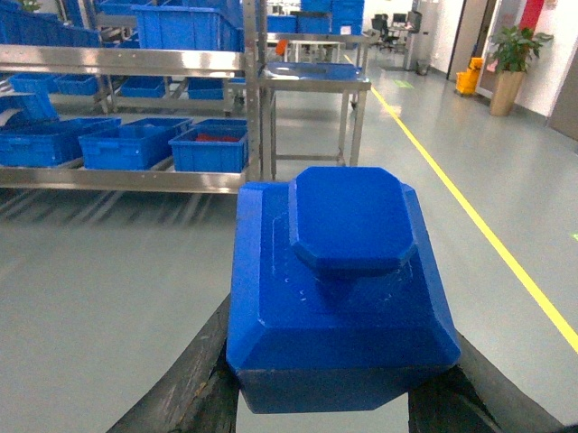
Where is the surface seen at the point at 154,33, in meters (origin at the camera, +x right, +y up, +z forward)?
(-0.573, 0.775, 1.461)

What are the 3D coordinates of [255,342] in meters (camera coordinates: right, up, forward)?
(-0.008, -0.021, 0.065)

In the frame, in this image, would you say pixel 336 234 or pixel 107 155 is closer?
pixel 336 234

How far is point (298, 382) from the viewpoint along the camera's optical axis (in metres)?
0.073

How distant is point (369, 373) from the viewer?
70mm

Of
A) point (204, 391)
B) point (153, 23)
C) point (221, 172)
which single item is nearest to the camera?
point (204, 391)

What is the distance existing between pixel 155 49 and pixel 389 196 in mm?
1696

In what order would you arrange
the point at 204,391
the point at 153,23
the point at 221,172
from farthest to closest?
the point at 221,172 > the point at 153,23 > the point at 204,391

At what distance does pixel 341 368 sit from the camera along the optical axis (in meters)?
0.069

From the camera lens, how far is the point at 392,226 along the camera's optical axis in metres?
0.064

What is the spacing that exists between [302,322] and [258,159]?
184.4cm

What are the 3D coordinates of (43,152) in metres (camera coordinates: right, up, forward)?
(-1.263, 0.370, 1.811)

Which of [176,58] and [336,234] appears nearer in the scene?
[336,234]

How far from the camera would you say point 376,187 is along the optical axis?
70 mm

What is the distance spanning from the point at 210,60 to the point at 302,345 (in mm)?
1623

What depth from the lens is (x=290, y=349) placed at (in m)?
0.066

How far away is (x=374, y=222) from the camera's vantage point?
0.065m

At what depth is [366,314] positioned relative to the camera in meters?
0.067

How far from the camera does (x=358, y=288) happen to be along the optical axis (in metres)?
0.070

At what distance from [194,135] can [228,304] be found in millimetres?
2144

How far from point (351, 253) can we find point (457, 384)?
33 mm

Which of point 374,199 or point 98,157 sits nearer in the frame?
point 374,199

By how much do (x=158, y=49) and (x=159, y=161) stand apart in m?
0.633
